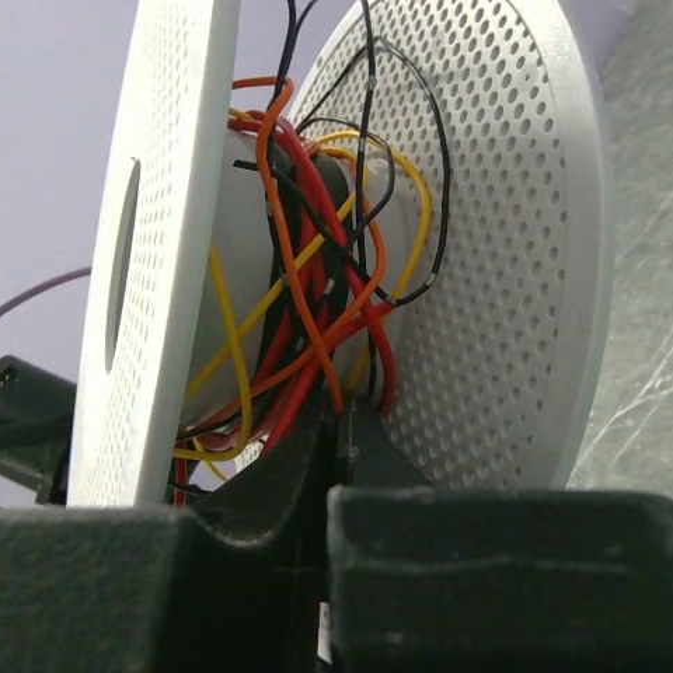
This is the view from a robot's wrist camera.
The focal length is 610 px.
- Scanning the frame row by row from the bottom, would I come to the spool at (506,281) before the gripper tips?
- No.
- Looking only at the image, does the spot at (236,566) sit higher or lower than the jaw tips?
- In the image, the spot at (236,566) appears lower than the jaw tips.
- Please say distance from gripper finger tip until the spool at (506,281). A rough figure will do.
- Something like 5 centimetres.
